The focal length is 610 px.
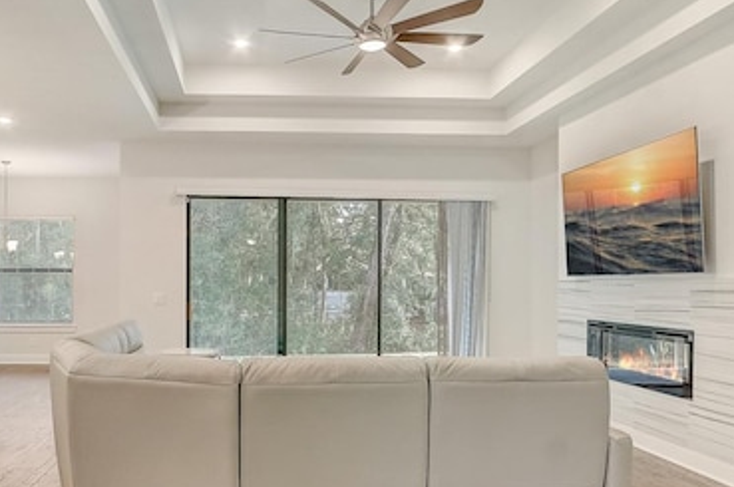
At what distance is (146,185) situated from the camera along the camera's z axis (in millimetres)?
6305

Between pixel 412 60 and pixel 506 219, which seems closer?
pixel 412 60

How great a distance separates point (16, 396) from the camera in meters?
5.95

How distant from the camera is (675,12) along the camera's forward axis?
4.38 m

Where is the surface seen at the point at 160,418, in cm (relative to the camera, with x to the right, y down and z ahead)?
(-85, 72, 234)

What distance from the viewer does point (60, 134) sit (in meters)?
6.16

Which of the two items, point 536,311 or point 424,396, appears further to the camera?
point 536,311

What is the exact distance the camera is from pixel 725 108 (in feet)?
14.1

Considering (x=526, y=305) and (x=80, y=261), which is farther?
(x=80, y=261)

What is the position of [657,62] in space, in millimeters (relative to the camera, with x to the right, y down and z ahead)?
(2012, -1270, 4843)

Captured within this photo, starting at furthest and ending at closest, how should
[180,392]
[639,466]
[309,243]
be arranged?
1. [309,243]
2. [639,466]
3. [180,392]

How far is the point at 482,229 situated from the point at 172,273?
11.4 feet

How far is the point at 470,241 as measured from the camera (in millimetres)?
7164

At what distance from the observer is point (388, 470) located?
97.4 inches

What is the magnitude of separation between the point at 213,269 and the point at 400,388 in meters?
4.42

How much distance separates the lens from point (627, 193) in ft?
16.0

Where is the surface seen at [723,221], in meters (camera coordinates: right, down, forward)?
(2.17, -0.12, 4.25)

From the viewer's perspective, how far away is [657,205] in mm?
4583

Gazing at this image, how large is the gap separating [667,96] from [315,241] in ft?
11.5

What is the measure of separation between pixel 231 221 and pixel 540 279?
344cm

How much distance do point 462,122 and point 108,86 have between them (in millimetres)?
3598

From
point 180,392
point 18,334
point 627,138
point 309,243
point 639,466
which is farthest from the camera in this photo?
point 18,334

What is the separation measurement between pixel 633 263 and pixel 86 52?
4161mm
